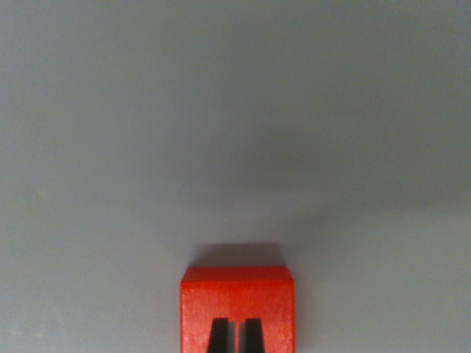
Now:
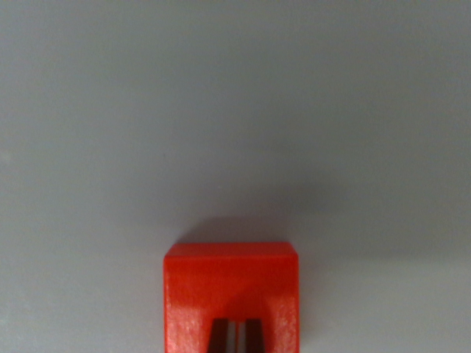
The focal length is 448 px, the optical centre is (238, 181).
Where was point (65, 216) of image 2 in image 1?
[94, 244]
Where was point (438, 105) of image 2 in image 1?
[415, 148]
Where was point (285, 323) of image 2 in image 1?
[282, 337]
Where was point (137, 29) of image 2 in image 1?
[156, 85]
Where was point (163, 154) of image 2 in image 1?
[178, 191]
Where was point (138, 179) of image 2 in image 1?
[157, 212]
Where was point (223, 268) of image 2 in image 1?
[230, 291]
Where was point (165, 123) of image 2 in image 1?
[180, 165]
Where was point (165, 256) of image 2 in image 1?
[181, 280]
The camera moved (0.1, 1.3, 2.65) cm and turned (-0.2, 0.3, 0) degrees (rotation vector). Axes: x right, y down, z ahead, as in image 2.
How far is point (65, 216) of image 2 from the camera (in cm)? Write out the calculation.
Same point in image 1: (94, 244)
Lens distortion: small
Corrected for the turn = (94, 244) rotated by (0.2, -0.3, 0) degrees = (91, 243)
Shift in y = 243 - 216 = 27 px
Pixels from centre = 243 - 181 = 62 px
Depth = (focal length · move down - pixels from centre · move ahead) / shift = (448 · 1.3 - 62 · 2.65) / 27 = (582.4 - 164.3) / 27 = 418.1 / 27 = 15.5 cm
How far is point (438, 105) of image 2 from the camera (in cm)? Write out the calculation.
Same point in image 1: (415, 148)
Lens distortion: small
Corrected for the turn = (415, 148) rotated by (0.2, -0.3, 0) degrees = (412, 146)
Shift in y = 146 - 105 = 41 px
Pixels from centre = 146 - 181 = -35 px
Depth = (focal length · move down - pixels from centre · move ahead) / shift = (448 · 1.3 - (-35) · 2.65) / 41 = (582.4 - (-92.75)) / 41 = 675.15 / 41 = 16.5 cm
